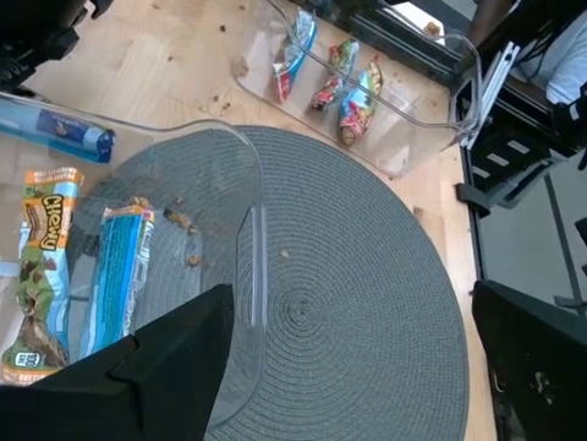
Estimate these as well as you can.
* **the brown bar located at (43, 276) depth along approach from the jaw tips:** 105 mm.
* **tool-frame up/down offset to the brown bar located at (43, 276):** Down by 49 mm.
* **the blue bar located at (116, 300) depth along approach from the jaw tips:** 120 mm.
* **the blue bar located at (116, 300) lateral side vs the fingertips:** Left.
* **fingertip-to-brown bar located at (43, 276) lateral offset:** Left by 167 mm.
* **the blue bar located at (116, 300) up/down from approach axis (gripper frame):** Down by 75 mm.
